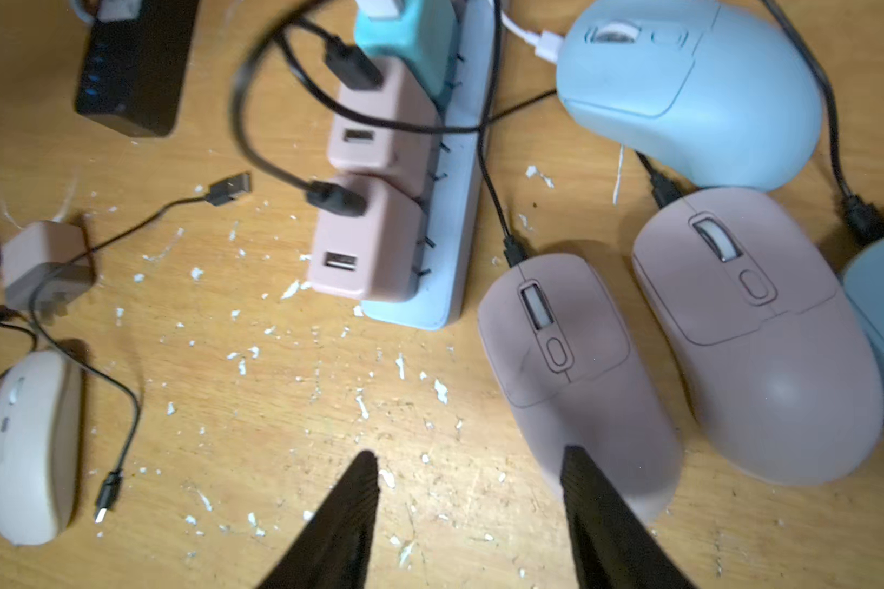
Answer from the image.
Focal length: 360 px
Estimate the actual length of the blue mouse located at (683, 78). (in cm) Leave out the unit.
10.5
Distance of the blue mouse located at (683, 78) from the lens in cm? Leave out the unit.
13.6
